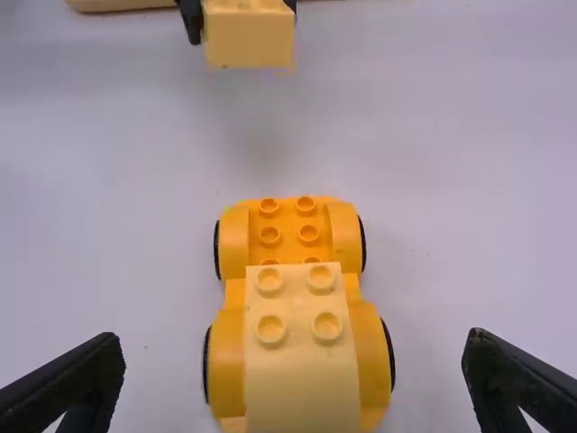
Work out how far the gripper fingertips are from the studded yellow block at x=305, y=229. Answer in centimeters. Roughly is fine.
6 cm

